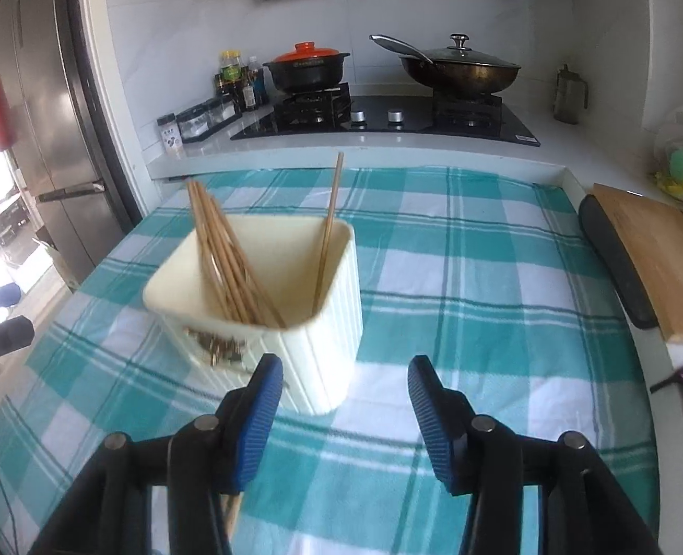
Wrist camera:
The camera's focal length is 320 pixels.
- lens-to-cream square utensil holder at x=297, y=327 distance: 0.191 m
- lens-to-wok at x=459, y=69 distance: 0.569 m
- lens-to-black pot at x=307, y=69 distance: 0.713 m
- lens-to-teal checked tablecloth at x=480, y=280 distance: 0.369 m
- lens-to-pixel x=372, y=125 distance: 0.680 m
